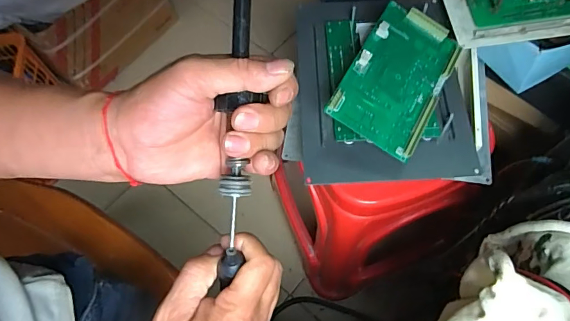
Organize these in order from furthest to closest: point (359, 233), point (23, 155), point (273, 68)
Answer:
1. point (359, 233)
2. point (23, 155)
3. point (273, 68)

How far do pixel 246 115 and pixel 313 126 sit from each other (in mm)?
309

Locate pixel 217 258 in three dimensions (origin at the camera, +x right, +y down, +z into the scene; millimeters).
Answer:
(-50, 73, 323)

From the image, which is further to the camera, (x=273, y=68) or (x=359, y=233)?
(x=359, y=233)

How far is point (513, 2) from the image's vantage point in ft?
1.824

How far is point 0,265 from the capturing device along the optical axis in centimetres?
36.7

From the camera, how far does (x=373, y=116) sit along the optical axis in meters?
0.509

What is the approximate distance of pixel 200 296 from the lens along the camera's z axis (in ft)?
1.008

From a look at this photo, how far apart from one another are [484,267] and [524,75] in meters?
0.334

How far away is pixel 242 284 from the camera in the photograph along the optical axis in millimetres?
297

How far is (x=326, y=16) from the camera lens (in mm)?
646

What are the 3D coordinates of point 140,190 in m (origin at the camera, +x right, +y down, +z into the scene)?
(-0.353, 0.071, 1.058)

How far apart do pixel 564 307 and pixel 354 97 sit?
30.3 centimetres

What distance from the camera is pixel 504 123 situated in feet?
2.481

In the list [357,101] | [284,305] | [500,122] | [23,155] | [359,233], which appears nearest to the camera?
[23,155]

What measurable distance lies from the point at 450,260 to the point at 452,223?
75 millimetres

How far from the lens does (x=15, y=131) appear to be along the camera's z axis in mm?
290

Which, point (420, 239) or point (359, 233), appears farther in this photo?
point (420, 239)

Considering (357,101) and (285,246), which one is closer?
(357,101)

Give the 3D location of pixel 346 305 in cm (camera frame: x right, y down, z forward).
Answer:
(14.1, 32.6, 95.2)

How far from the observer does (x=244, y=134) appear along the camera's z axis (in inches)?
10.71

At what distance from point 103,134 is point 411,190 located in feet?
1.434

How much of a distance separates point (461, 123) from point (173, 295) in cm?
42.1
